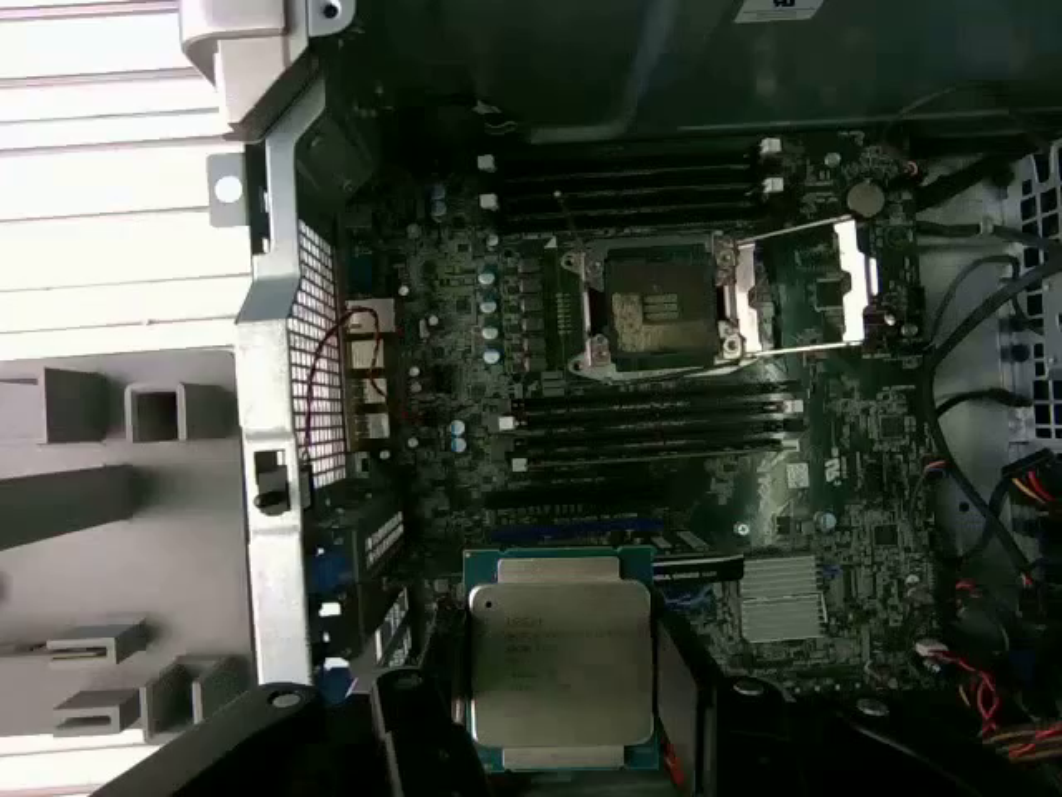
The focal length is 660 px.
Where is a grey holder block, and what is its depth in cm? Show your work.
Pixel: (102, 713)
Opposite edges: (94, 690), (97, 734)
Size in the image = √((97 − 94)² + (734 − 690)²) = 44 px
Actual size ≈ 2.2 cm
Distance = focal length × actual size ÷ size in the image = 660 × 2.2 ÷ 44 = 33.0 cm
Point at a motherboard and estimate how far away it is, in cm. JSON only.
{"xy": [628, 344], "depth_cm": 35.3}
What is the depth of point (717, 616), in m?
0.36
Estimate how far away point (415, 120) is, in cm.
31.8
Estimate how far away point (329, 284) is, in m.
0.31
